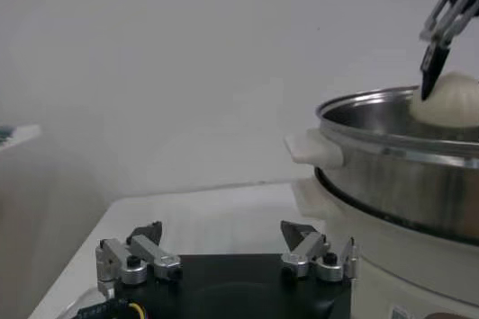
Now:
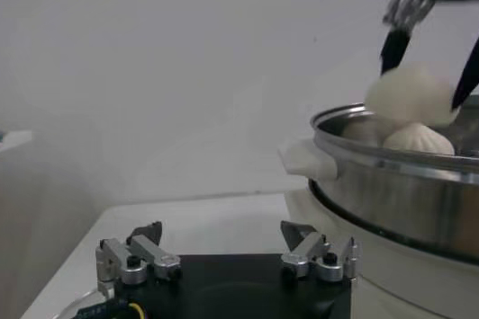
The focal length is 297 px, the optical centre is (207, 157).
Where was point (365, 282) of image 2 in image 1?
[369, 266]
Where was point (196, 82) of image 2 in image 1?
[200, 74]
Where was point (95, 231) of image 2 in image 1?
[102, 224]
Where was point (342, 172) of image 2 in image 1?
[348, 159]
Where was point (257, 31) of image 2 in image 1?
[261, 21]
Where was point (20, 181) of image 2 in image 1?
[29, 175]
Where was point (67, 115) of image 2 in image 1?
[74, 109]
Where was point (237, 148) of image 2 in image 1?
[242, 139]
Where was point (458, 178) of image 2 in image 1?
[462, 163]
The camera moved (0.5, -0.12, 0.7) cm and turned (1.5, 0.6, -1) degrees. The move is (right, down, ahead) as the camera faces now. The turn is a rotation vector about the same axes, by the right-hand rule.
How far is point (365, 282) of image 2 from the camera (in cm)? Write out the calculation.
Same point in image 1: (369, 266)
Lens distortion: small
Without the rotation = (369, 266) rotated by (-1.5, -0.6, 1) degrees = (365, 277)
Disparity in y = 277 - 282 = -5 px, too small to triangulate
Depth ~ 26.4 cm
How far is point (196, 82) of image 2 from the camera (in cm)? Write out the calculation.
Same point in image 1: (200, 74)
Lens distortion: small
Without the rotation = (200, 74) rotated by (-1.5, -0.6, 1) degrees = (198, 82)
Disparity in x = 198 - 196 = 2 px, too small to triangulate
Depth ~ 61.6 cm
